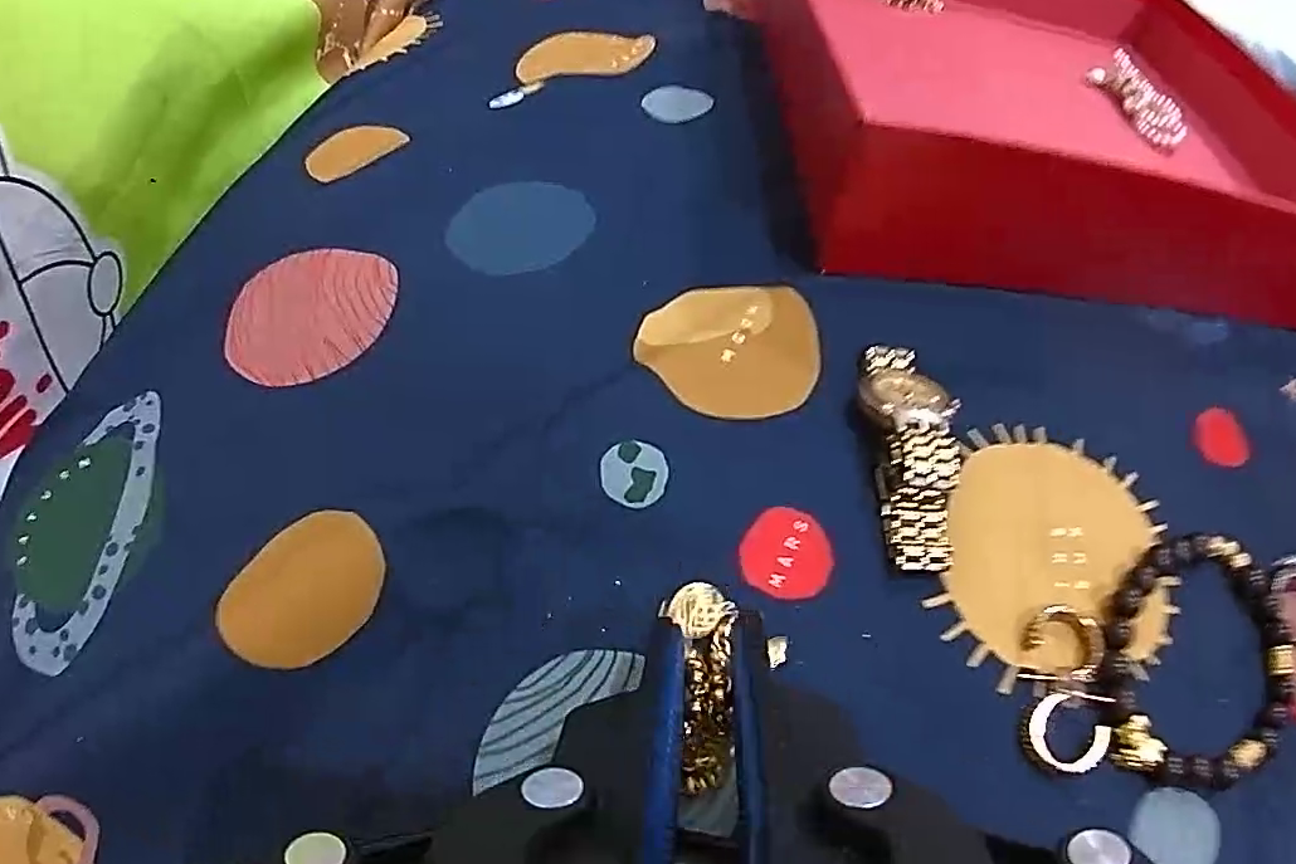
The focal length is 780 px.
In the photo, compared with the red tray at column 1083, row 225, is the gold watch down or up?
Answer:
Down.
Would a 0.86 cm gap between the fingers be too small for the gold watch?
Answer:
Yes.
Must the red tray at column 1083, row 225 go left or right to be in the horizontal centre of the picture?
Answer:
Left.
